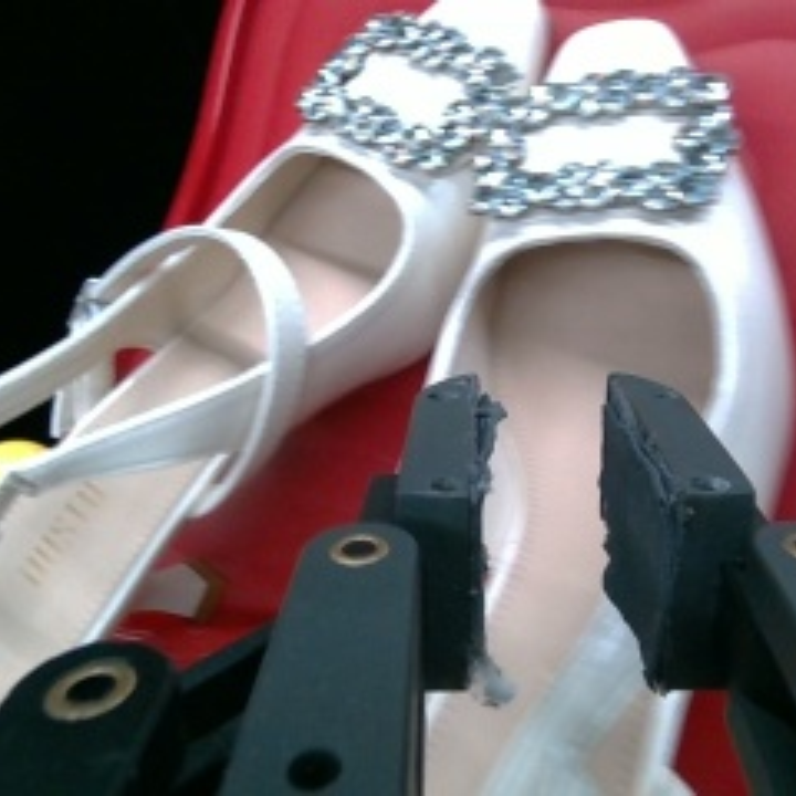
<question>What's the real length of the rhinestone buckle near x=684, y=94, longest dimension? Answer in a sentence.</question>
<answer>Measured end to end, the rhinestone buckle near x=684, y=94 is approximately 6.0 cm.</answer>
